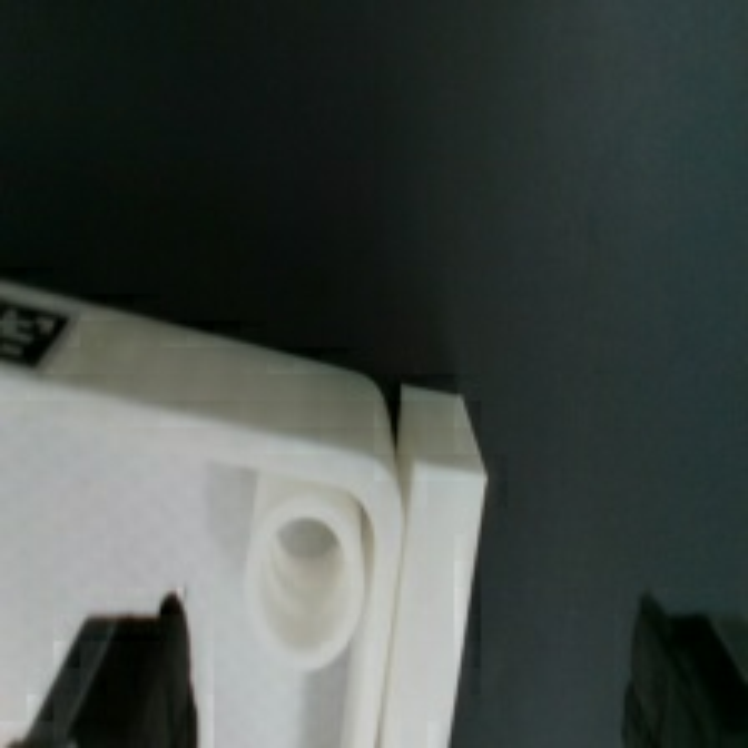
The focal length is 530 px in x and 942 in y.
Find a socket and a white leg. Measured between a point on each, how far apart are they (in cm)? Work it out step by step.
Socket: pixel (302, 576), depth ≈ 16.6 cm
White leg: pixel (442, 535), depth ≈ 15.0 cm
Gap across the image ≈ 4.3 cm
Depth gap = 16.6 − 15.0 = 1.6 cm
Straight-line distance = √(gap across the image² + depth gap²) = √(4.3² + 1.6²) = 4.6 cm
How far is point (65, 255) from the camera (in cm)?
15.0
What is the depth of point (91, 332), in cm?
14.4
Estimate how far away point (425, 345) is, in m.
0.166
